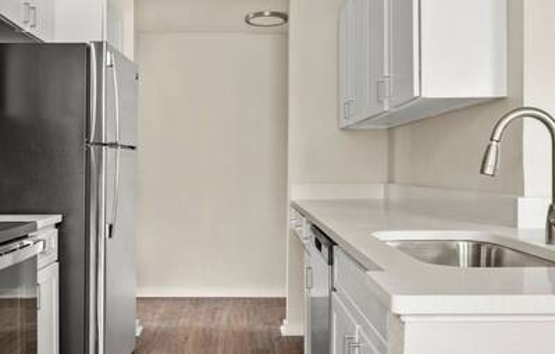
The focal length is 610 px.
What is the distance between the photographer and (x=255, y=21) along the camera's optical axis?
4601 millimetres

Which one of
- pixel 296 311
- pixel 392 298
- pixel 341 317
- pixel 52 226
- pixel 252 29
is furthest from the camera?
pixel 252 29

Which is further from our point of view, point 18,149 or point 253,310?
point 253,310

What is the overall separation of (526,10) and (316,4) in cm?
208

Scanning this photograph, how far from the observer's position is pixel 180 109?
502cm

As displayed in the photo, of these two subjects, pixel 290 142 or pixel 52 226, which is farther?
pixel 290 142

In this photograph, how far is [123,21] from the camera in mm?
3890

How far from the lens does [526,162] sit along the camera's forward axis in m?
2.11

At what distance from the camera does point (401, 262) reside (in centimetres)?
130

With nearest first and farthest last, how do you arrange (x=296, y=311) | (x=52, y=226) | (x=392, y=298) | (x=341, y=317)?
(x=392, y=298) < (x=341, y=317) < (x=52, y=226) < (x=296, y=311)

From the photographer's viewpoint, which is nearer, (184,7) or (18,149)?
(18,149)

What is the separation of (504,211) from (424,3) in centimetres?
79

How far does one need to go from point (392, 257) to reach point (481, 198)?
1163 mm

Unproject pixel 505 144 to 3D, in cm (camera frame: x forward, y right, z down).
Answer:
(227, 84, -12)

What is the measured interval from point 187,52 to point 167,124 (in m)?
0.62

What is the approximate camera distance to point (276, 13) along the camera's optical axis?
4.41m

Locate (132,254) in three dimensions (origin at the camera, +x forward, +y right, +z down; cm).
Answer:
(326, -78, 42)

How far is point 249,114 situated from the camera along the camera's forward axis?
503cm

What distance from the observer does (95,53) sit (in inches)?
105

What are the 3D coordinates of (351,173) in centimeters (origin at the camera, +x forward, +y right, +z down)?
(403, 48, -2)

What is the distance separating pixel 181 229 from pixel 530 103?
11.3 ft

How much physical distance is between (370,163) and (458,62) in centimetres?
185

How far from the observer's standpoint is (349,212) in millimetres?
2878
